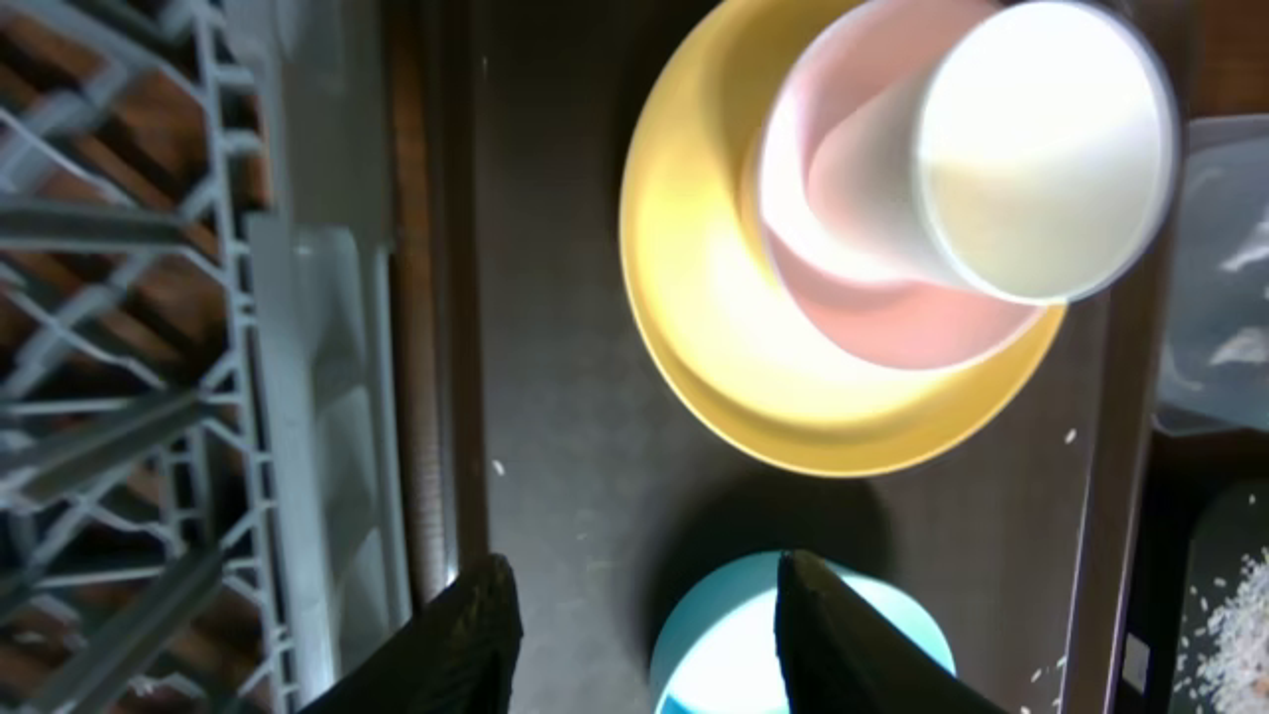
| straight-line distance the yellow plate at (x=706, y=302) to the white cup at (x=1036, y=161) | 11.0 centimetres |
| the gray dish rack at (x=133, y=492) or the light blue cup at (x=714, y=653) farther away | The light blue cup |
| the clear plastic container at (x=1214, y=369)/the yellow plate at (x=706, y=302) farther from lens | The clear plastic container |
